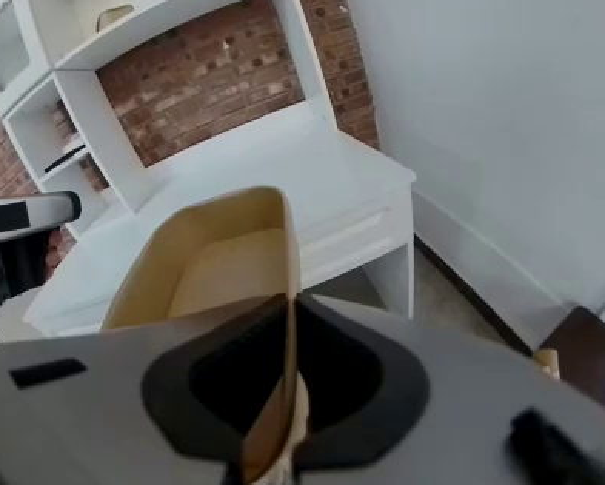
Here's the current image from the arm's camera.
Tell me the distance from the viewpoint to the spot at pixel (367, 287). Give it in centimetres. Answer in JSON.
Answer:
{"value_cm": 114.3}
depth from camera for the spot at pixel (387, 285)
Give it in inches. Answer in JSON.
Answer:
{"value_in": 34.0}
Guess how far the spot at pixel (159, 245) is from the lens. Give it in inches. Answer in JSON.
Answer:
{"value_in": 6.5}
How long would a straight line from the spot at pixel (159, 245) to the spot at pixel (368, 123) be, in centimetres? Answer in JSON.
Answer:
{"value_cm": 109.4}
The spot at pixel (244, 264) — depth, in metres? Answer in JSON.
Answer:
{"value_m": 0.175}
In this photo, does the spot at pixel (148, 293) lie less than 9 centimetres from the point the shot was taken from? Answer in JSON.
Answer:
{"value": false}
